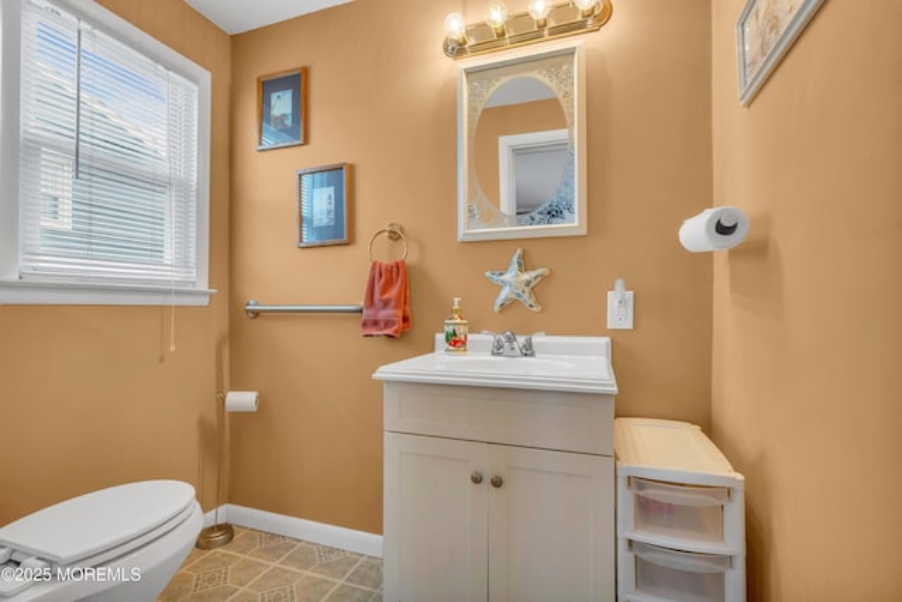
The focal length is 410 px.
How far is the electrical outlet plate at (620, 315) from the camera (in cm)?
146.0
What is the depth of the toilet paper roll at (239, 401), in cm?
188.6
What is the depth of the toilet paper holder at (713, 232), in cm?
99.8
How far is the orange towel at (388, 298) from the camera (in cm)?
171.9
